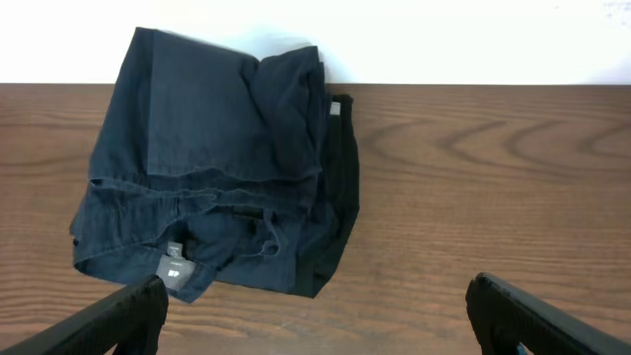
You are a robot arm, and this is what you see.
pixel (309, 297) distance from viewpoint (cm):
38
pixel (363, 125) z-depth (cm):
47
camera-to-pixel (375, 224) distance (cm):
42
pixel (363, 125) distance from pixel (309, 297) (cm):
25
